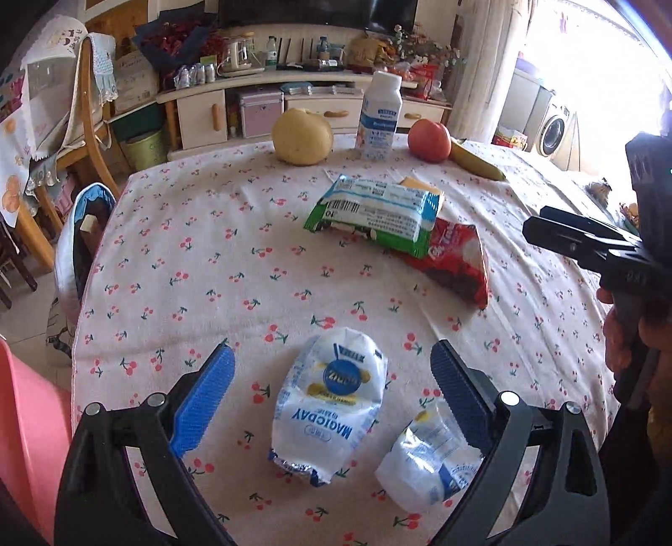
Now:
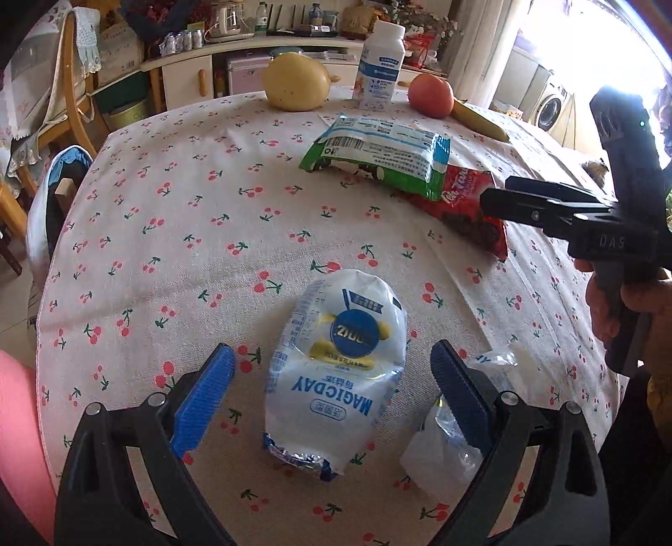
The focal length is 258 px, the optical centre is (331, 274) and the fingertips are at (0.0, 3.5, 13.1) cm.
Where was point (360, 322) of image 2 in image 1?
[346, 369]
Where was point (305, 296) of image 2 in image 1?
[304, 348]
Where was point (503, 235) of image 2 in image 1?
[484, 285]
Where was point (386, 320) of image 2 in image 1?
[367, 368]
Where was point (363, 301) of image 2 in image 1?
[349, 353]
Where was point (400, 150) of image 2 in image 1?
[392, 212]
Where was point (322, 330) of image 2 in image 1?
[317, 374]
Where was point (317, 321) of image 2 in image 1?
[313, 367]
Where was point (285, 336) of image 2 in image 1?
[289, 378]
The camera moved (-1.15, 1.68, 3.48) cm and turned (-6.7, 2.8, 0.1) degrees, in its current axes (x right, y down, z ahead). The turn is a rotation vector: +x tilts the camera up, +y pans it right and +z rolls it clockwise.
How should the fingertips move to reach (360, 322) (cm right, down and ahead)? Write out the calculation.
Match in image 1: (346, 369)
Lens distortion: small
Without the rotation = (346, 369) rotated by (6.7, -2.8, -0.1) degrees = (333, 336)
Parallax in x = 333 - 360 = -27 px
Pixels from centre = 333 - 331 = 2 px
Depth = (focal length * move right - pixels from centre * move ahead) / parallax = (258 * (-1.15) - 2 * 3.48) / (-27) = (-296.7 - 6.96) / (-27) = -303.66 / (-27) = 11.2 cm
Right of the camera = (x - centre x) * depth / focal length = (360 - 331) * 11.2 / 258 = 1.3 cm
Down from the camera = (y - centre y) * depth / focal length = (322 - 274) * 11.2 / 258 = 2.1 cm
From the fingertips = (right, down, depth) - fingertips = (1.3, 2.1, 11.2) - (0.0, 3.5, 13.1) = (1.3, -1.4, -1.9) cm
Between the fingers? maybe
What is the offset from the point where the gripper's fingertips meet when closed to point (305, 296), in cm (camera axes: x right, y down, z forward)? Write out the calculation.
Match in image 1: (304, 348)
Lens distortion: too large to triangulate
Estimated depth ~ 12.4 cm
Right of the camera = (x - centre x) * depth / focal length = (305 - 331) * 12.4 / 258 = -1.2 cm
Down from the camera = (y - centre y) * depth / focal length = (296 - 274) * 12.4 / 258 = 1.1 cm
From the fingertips = (right, down, depth) - fingertips = (-1.2, 1.1, 12.4) - (0.0, 3.5, 13.1) = (-1.2, -2.4, -0.7) cm
Between the fingers? no
